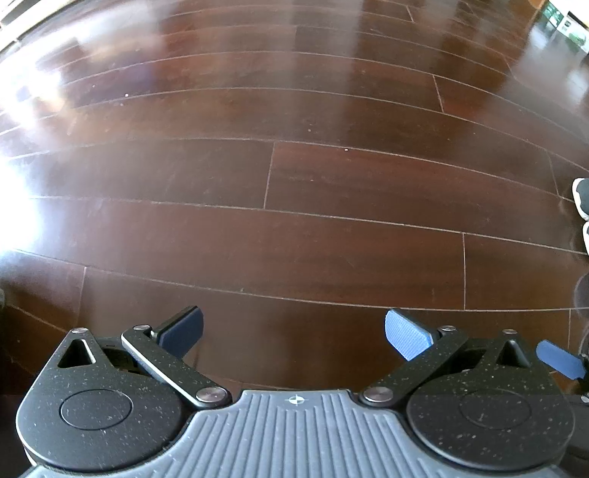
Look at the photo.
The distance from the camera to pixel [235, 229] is 38.4 cm.
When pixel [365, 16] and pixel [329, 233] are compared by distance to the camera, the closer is pixel [329, 233].
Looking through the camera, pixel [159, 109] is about 45.3 cm away.
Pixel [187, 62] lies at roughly 48.7 cm from the camera.
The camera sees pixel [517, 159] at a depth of 41.6 cm.
